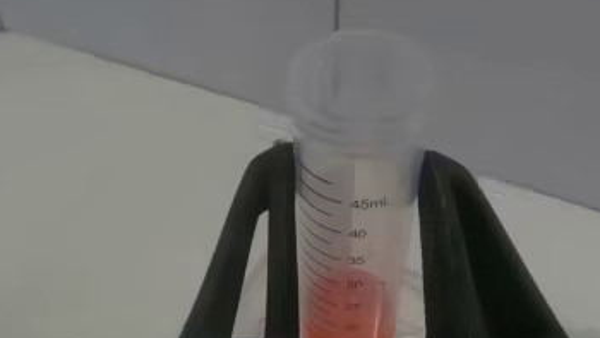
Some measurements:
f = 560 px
### From where the camera is, is the point at (352,280) the more distant one compared to the point at (571,261)?
no

### The point at (95,102) vs the point at (374,220): is the first one farther from the camera?
yes

### How much distance separates the camera from the point at (597,182), in centimeters? Tell me briefly.
The point at (597,182) sits about 37.3 cm away.

### Quick one: depth of the point at (201,35), in centimeters? Tell me briefly.
Depth: 46.9 cm.

